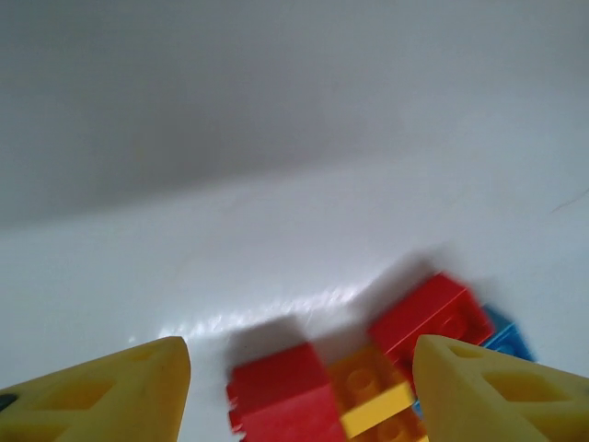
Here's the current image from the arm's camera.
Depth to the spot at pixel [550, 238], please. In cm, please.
I'd estimate 19.7 centimeters.
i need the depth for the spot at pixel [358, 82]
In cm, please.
The depth is 15.3 centimeters.
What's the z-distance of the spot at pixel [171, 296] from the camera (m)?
0.154 meters from the camera.
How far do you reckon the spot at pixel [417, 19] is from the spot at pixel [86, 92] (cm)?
Around 13.5 centimeters, point to point.
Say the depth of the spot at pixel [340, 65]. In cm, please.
Maybe 15.0 centimeters.
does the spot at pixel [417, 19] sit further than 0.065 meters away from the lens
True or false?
true
